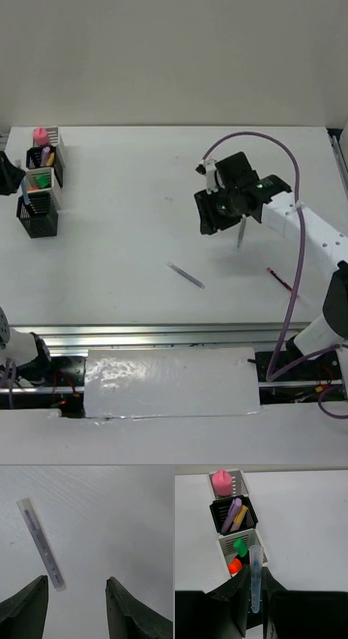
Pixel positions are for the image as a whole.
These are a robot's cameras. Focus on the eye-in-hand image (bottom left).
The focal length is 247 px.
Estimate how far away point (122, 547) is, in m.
0.278
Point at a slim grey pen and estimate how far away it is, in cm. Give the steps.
Position in the image: (41, 544)
Edge pixels: (22, 499), (62, 589)
Size in the image = sqrt((62 - 22)**2 + (589 - 499)**2) = 98 px
Actual size ~ 12.0 cm
Distance from the camera = focal length * actual size / size in the image = 247 * 12.0 / 98 = 30.2 cm
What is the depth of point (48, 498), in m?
0.279
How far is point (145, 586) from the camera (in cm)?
28.6
